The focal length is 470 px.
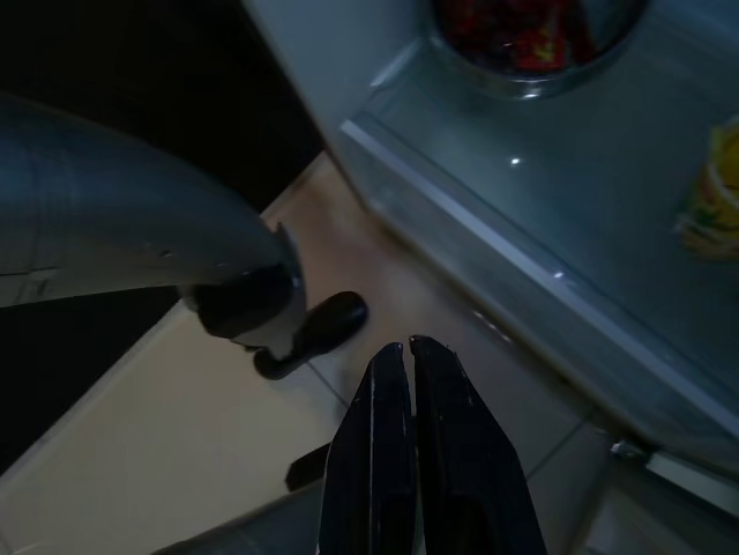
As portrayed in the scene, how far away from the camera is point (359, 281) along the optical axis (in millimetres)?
755

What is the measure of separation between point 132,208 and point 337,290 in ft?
1.750

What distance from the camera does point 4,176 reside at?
0.586 feet

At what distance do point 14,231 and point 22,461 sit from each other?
2.764 ft

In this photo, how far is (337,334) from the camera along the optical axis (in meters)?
0.718

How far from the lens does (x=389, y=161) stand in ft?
1.391

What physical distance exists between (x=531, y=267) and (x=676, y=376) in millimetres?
128

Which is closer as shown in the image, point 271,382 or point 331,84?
point 331,84

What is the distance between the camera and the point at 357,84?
420 millimetres

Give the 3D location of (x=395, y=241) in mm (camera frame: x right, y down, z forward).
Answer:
(41, -50, 756)

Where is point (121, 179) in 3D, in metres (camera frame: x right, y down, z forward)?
(-0.121, -0.045, 0.228)

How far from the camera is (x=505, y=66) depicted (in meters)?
0.379

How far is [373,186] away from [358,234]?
136 millimetres

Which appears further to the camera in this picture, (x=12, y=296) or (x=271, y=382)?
(x=271, y=382)

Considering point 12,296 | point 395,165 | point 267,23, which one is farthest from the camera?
point 395,165

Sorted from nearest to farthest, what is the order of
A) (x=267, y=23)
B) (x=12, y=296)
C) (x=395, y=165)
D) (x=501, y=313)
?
(x=12, y=296)
(x=267, y=23)
(x=395, y=165)
(x=501, y=313)

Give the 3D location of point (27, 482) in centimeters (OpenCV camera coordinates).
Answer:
(-58.5, 35.9, 79.8)

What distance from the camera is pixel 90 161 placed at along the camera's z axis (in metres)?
0.214

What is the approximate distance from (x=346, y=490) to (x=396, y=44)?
41.8cm

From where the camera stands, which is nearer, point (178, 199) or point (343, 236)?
point (178, 199)

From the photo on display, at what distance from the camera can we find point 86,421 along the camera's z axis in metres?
0.796

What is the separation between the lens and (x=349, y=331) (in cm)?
72.0

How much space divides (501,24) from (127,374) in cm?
76.5
